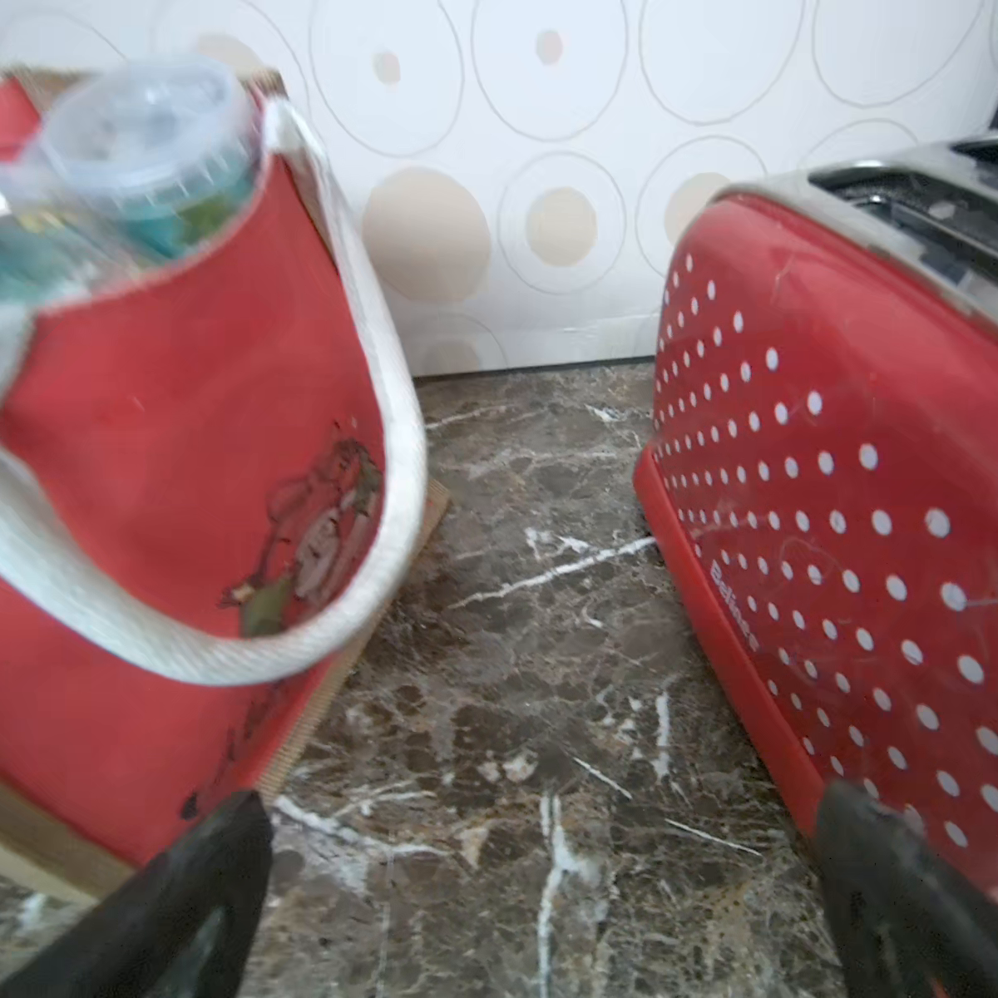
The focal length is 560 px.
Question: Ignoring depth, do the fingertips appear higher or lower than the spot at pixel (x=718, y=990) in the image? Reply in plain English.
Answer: In the image, the fingertips appear higher than the spot at pixel (x=718, y=990).

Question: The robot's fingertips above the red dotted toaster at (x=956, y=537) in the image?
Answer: No.

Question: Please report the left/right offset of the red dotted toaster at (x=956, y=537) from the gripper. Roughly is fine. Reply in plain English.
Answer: The side offset from the fingertips to the red dotted toaster at (x=956, y=537) works out to 97 millimeters to the right.

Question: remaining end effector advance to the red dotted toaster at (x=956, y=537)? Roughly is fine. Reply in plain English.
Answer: The axial distance from the jaws to the red dotted toaster at (x=956, y=537) is 51 millimeters.

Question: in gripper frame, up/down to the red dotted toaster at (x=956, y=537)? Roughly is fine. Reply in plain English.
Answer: The TCP, moving up or down in the tool frame to center on the red dotted toaster at (x=956, y=537), needs to go 21 millimeters up.

